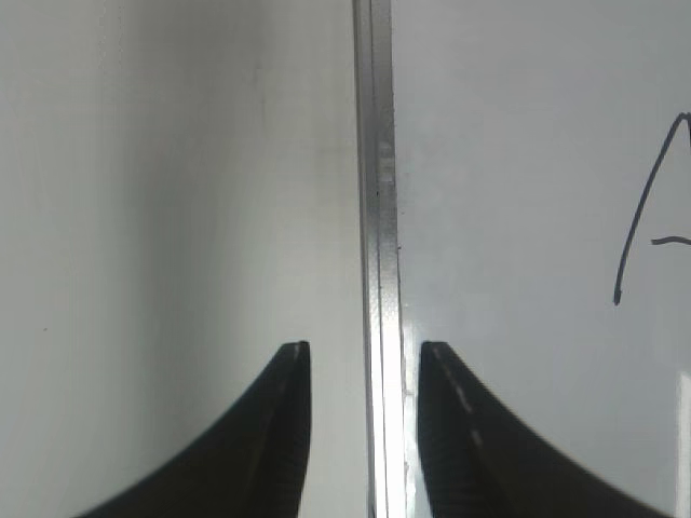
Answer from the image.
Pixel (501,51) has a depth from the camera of 286 mm.
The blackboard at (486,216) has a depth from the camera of 289 mm.
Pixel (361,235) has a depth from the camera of 290 mm.
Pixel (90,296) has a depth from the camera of 285 mm.
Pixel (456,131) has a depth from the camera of 286 mm.
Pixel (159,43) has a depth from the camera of 281 mm.
